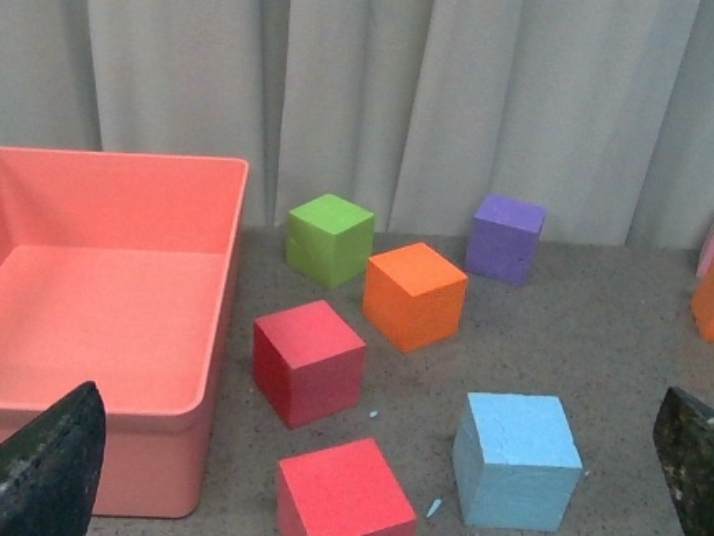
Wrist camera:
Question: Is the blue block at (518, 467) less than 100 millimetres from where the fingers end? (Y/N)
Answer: N

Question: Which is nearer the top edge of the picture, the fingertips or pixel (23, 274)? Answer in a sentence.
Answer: Pixel (23, 274) is closer to the top edge than the fingertips.

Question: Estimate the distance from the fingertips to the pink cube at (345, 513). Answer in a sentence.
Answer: From the end effector fingertips to the pink cube at (345, 513) it is 270 millimetres.

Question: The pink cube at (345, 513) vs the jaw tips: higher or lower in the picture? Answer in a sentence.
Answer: In the picture, the pink cube at (345, 513) appears lower than the jaw tips.

